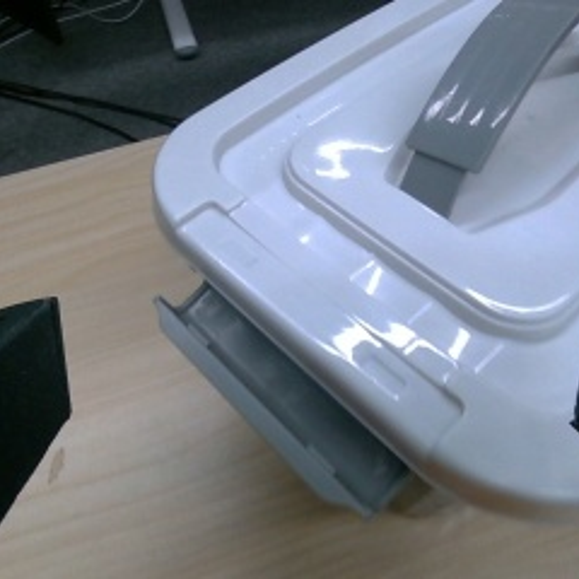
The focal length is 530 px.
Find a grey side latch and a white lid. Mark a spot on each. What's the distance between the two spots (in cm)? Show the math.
Grey side latch: at (283, 404), depth ≈ 14.7 cm
White lid: at (488, 242), depth ≈ 15.1 cm
Gap in the image plane ≈ 7.5 cm
Depth gap = 15.1 - 14.7 = 0.4 cm
Distance = √(gap in the image plane² + depth gap²) = √(7.5² + 0.4²) = 7.5 cm
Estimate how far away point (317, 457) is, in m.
0.137
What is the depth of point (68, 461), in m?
0.249
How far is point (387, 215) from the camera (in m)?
0.157
